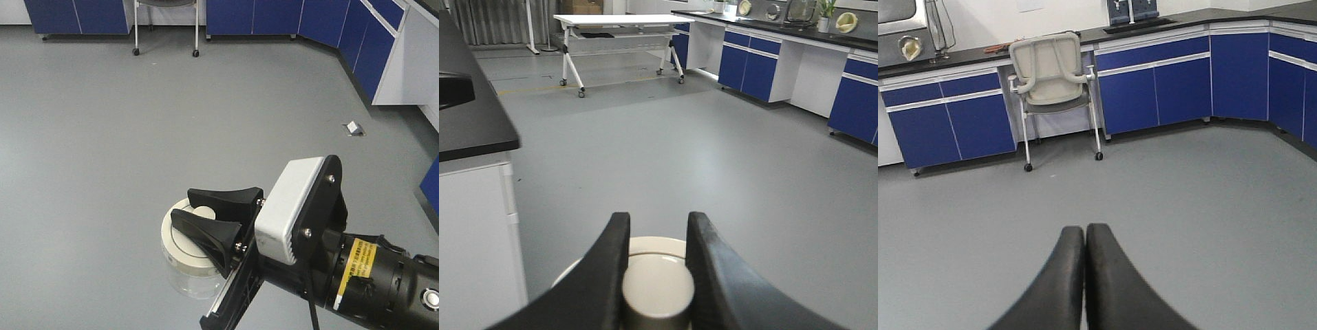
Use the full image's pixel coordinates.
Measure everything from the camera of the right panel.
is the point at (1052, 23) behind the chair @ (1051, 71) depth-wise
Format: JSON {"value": true}
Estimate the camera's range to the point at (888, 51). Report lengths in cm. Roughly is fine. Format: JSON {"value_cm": 263}
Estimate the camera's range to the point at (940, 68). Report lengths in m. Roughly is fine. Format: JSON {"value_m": 2.57}
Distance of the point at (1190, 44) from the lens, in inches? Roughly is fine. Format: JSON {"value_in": 107}
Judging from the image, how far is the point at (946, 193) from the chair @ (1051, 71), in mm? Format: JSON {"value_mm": 1003}
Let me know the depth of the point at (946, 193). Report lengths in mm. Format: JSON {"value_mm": 2549}
